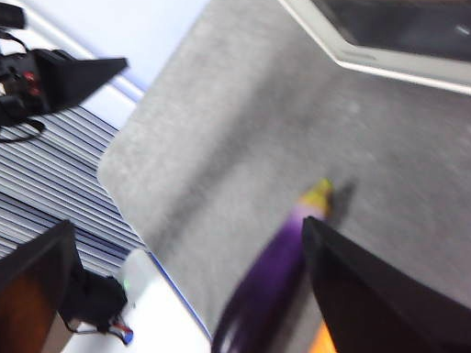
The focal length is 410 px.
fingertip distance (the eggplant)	29.4 centimetres.
